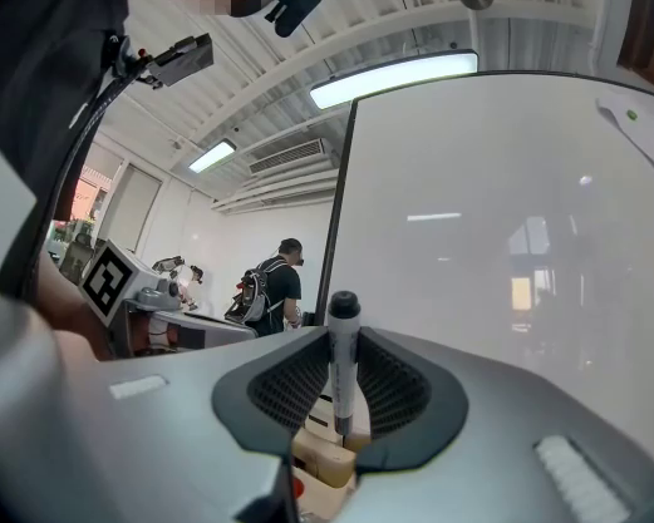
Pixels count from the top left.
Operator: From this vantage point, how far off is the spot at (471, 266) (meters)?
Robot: 0.223 metres
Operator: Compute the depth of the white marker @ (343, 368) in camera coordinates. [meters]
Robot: 0.111 metres
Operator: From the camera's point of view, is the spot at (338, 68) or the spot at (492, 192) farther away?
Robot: the spot at (338, 68)
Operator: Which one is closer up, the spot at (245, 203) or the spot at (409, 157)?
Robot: the spot at (409, 157)
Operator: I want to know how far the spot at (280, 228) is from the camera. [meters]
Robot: 3.120 metres
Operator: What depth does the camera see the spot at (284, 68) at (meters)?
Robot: 0.989 metres
